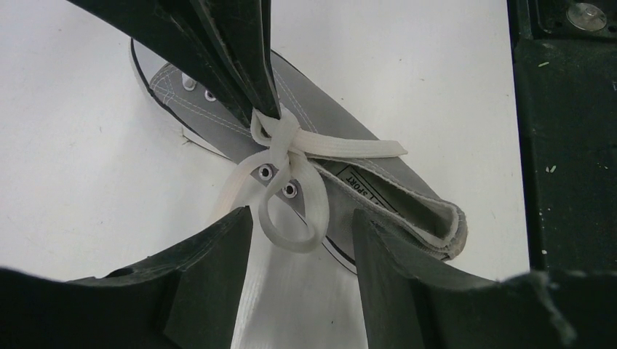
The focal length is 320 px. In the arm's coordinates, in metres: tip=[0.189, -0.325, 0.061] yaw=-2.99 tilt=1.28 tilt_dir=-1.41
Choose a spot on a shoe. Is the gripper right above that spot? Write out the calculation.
Shoe: pixel (373, 185)
Spot straight below the gripper: (302, 213)
Error right in the image ~ 0.035 m
Error up in the image ~ 0.014 m
Image right, in the arm's axes = (cos(yaw), sin(yaw)) = (cos(-2.99), sin(-2.99)) = (-0.989, -0.151)
Image up, in the arm's axes = (-sin(yaw), cos(yaw)) = (0.151, -0.989)
Move = error right * image right + error up * image up = 0.035 * (-0.989, -0.151) + 0.014 * (0.151, -0.989) = (-0.033, -0.019) m
Goal = tip + move = (0.189, -0.325) + (-0.033, -0.019) = (0.156, -0.344) m
Distance to move = sqrt((-0.033)**2 + (-0.019)**2) = 0.038 m
Lined up (within 0.02 m)? 0.038 >= 0.02, so no
